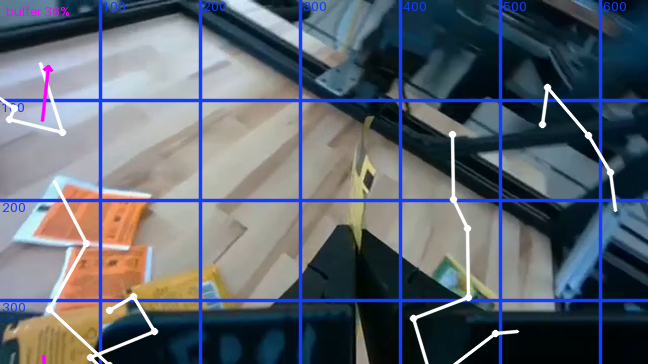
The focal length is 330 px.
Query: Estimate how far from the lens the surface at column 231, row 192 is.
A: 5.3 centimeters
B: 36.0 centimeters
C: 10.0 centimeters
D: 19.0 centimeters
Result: B
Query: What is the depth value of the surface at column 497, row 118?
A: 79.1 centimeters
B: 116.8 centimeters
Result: A
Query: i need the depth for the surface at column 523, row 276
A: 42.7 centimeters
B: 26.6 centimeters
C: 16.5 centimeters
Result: A
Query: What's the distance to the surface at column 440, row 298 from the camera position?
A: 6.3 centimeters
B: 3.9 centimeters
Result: A
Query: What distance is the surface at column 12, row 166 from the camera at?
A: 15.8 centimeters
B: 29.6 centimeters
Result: B
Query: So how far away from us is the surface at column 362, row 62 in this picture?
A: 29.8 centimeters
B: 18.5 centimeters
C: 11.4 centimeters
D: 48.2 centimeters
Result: D
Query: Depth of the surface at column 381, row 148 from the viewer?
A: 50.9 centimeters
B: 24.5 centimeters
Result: A
